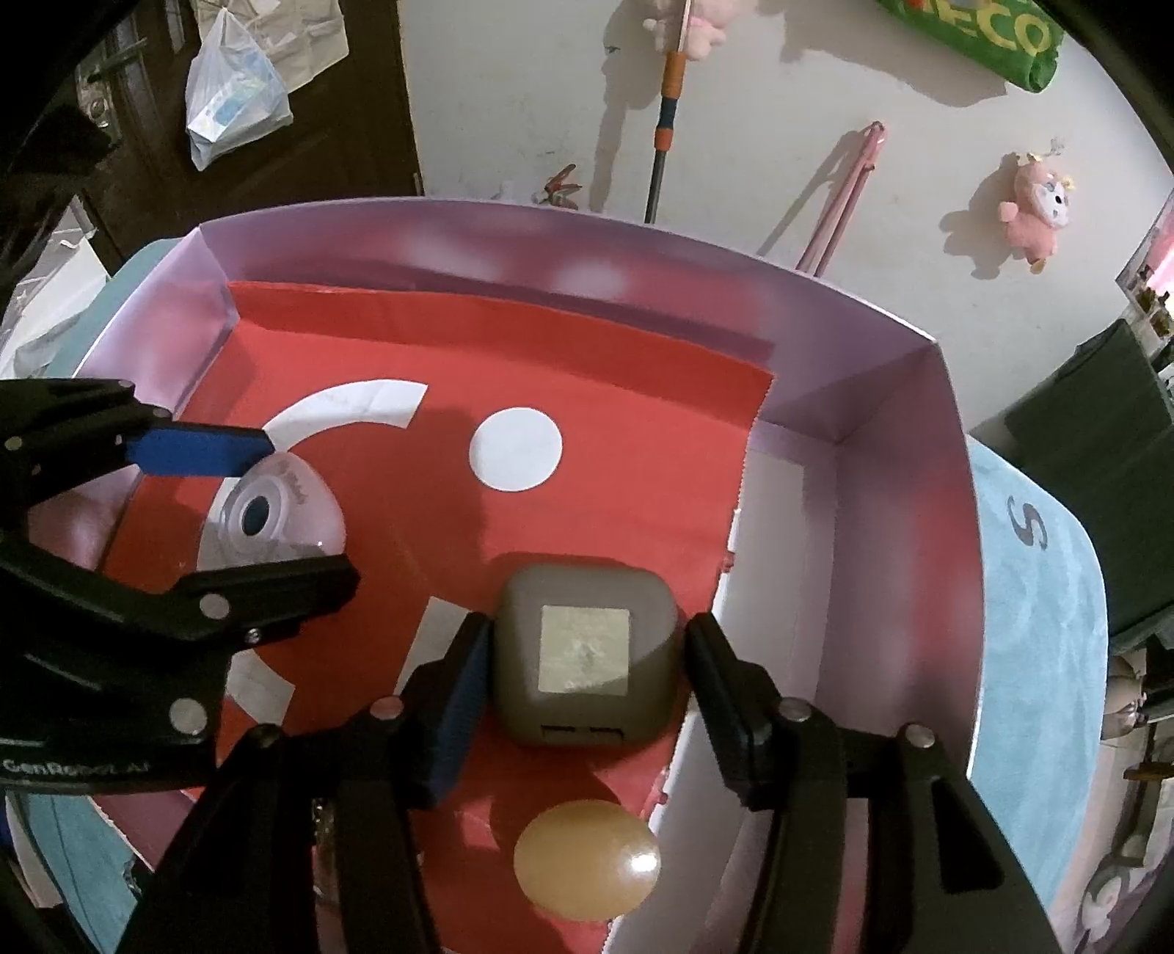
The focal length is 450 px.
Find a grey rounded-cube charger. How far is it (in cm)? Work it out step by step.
Position in the image: (585, 654)
Edge pixels: (494, 654), (680, 654)
Apparent size = 680 - 494 = 186 px
Real size ≈ 4.7 cm
Distance = focal length × real size / apparent size = 450 × 4.7 / 186 = 11.4 cm
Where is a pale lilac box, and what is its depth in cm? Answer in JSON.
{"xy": [894, 411], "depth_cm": 11.9}
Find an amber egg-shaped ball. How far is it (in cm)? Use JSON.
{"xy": [585, 861], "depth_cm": 8.8}
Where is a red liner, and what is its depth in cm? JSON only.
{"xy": [600, 380], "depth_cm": 15.6}
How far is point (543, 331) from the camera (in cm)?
14.5
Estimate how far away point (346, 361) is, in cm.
16.2
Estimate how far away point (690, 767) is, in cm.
11.6
